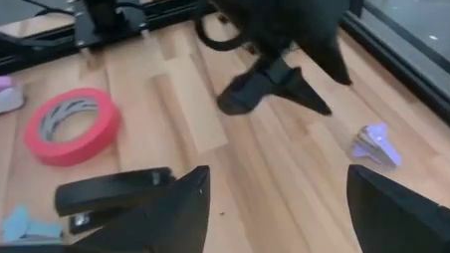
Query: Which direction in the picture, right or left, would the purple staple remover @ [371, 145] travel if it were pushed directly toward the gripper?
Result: Left
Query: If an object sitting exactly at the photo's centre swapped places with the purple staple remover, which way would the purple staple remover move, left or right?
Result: Left
